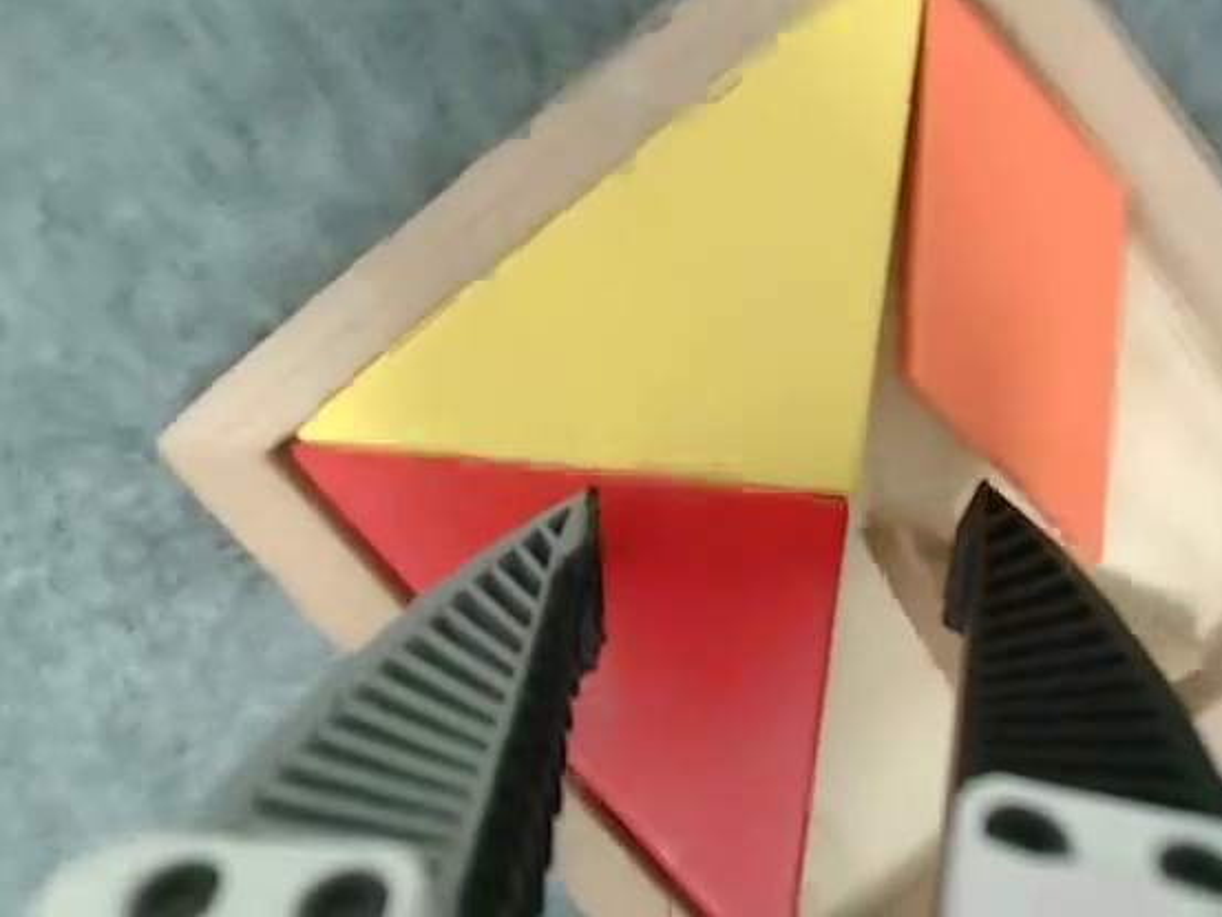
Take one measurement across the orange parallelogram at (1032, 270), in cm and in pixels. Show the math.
Real size ≈ 2.7 cm
Endpoints: (903, 262), (1121, 276)
Apparent size = sqrt((1121 - 903)^2 + (276 - 262)^2) = 218 px
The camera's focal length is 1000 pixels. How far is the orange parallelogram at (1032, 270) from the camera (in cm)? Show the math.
Depth = focal length * real size / apparent size = 1000 * 2.7 / 218 = 12.4 cm
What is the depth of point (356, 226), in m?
0.126
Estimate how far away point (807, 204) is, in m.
0.119
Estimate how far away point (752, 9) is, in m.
0.116
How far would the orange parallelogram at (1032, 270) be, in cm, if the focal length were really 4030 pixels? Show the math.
Depth = focal length * real size / apparent size = 4030 * 2.7 / 218 = 49.9 cm
